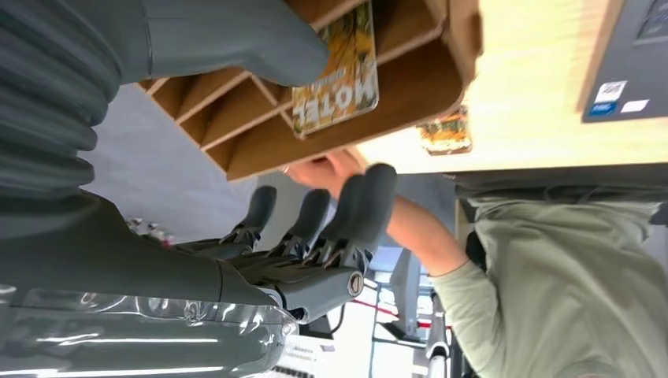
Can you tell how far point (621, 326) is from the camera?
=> 21.4 in
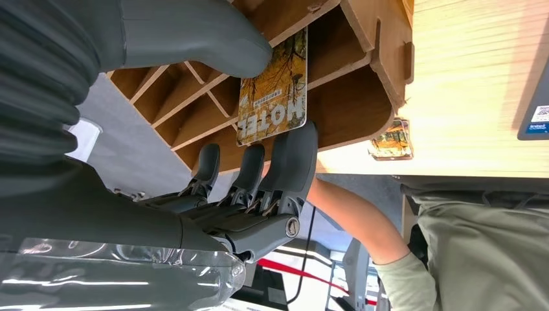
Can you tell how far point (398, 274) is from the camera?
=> 22.2 in
